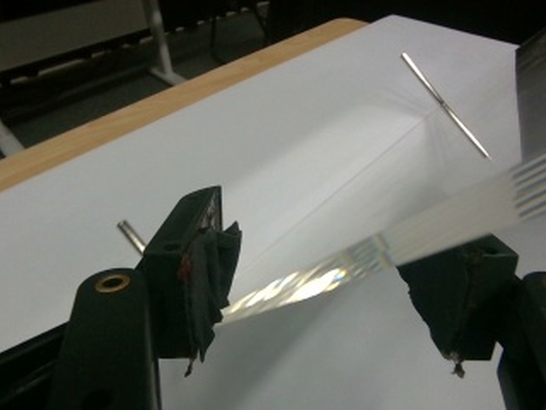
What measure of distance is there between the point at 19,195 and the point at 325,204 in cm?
24.1

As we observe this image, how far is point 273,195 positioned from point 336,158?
0.073 meters

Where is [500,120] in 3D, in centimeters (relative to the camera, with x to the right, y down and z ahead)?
(22.7, -8.4, 36.4)

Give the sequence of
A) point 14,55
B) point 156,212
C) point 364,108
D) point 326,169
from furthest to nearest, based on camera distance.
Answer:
point 14,55
point 364,108
point 326,169
point 156,212

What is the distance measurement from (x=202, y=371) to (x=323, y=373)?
0.063 meters

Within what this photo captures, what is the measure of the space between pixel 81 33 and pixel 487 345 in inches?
72.89

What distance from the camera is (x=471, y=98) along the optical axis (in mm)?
399

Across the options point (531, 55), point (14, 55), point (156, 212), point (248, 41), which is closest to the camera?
point (156, 212)

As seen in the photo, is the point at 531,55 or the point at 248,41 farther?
the point at 248,41

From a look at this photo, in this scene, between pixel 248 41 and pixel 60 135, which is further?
pixel 248 41

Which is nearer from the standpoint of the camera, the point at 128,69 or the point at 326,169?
the point at 326,169

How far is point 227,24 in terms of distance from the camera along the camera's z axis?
2406 mm

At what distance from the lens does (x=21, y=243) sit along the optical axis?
0.259 metres

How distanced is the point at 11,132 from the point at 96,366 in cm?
182.1

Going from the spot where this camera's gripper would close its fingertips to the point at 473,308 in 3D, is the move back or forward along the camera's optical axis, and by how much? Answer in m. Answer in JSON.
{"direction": "back", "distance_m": 0.043}

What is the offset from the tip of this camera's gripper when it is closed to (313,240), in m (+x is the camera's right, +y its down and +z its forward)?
(0.016, 0.022, 0.143)

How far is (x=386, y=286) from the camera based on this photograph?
0.226 meters

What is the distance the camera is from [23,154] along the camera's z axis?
36.9cm

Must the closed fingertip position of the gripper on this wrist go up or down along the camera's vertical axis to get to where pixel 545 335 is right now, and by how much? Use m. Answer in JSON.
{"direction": "down", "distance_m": 0.017}

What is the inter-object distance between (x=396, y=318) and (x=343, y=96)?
10.43 inches

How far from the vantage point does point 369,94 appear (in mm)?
406

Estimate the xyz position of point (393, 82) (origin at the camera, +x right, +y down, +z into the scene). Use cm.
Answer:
(13.9, -14.1, 42.5)

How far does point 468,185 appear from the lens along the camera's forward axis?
0.293 meters

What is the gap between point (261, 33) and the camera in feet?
7.454

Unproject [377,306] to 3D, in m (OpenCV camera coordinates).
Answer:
(0.062, 0.060, 0.217)

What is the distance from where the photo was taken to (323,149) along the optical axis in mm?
333

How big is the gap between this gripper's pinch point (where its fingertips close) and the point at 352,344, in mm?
120
